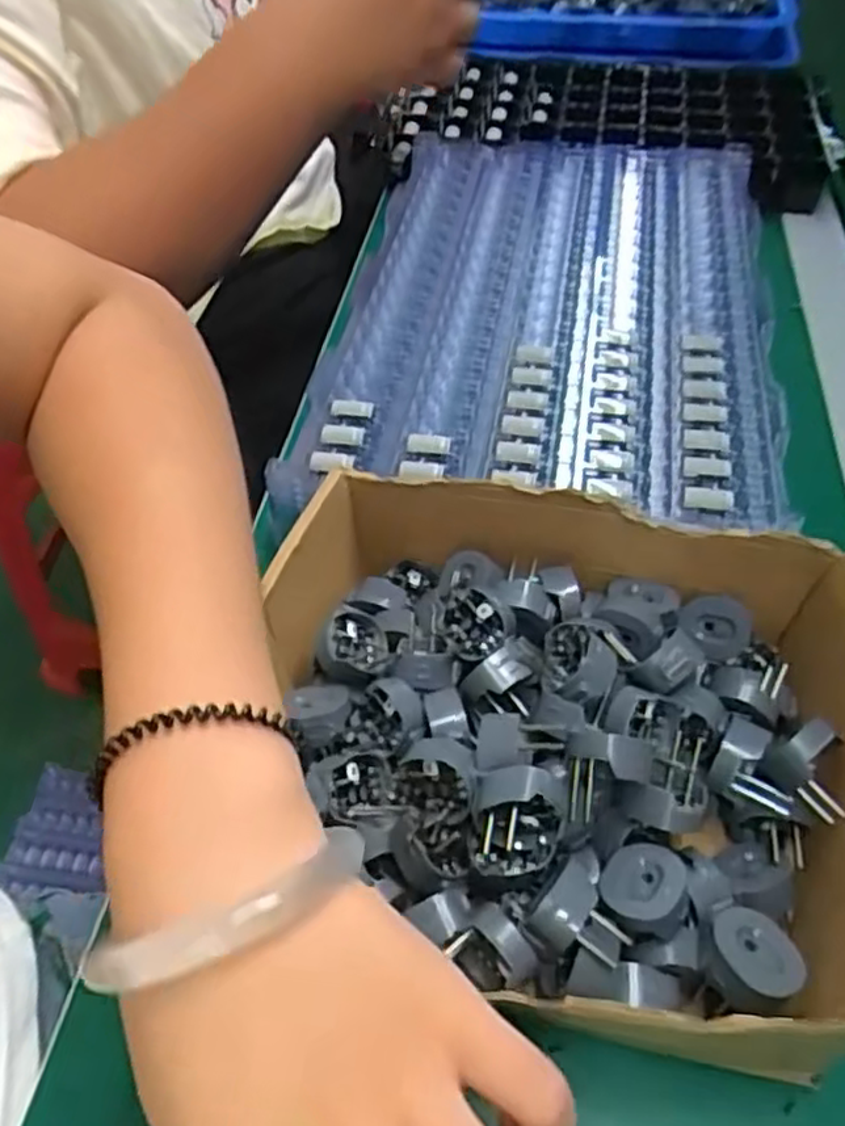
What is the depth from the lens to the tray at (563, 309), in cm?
47.1
